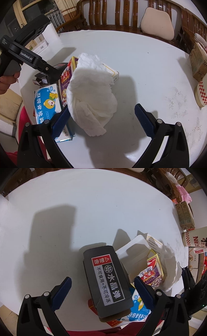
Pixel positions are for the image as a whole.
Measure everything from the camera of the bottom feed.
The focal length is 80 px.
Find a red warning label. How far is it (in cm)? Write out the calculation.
Location: (108, 280)
Endpoints: (97, 282), (117, 276)
Apparent size = √((117 - 97)² + (282 - 276)²) = 21 px
Physical size ≈ 2.7 cm
Distance = focal length × physical size / apparent size = 80 × 2.7 / 21 = 10.3 cm
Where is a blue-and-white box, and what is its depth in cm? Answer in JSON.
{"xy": [137, 310], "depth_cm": 10.6}
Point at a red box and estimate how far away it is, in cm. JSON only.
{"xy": [112, 322], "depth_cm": 11.8}
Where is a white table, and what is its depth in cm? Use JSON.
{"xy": [90, 207], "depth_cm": 13.2}
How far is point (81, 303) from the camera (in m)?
0.130
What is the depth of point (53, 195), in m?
0.112
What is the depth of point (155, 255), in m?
0.095
